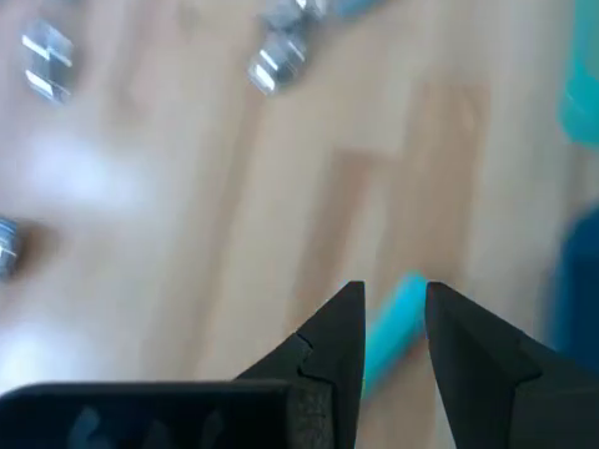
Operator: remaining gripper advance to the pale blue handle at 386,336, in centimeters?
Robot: roughly 7.4 centimeters
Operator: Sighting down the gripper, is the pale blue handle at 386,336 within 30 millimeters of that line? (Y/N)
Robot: N
